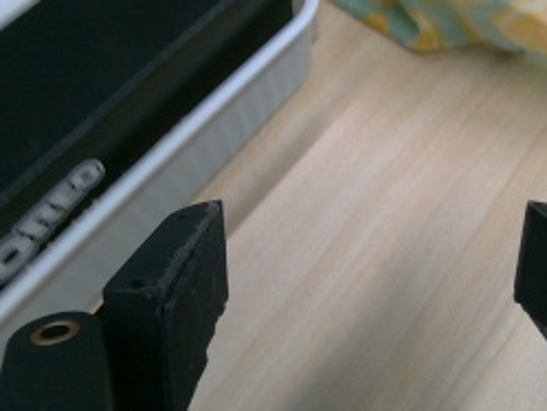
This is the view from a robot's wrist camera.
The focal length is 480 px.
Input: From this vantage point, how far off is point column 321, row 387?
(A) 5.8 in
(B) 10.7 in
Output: (A)
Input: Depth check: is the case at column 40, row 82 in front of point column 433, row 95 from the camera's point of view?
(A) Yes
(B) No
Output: (A)
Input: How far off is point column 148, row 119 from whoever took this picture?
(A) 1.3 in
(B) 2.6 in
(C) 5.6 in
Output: (C)
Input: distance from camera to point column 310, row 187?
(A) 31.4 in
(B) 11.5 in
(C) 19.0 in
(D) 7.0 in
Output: (D)
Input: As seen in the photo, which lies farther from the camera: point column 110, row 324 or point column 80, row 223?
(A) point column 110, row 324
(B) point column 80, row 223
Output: (B)
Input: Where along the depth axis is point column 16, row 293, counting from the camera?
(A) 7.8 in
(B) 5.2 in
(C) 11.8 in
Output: (B)
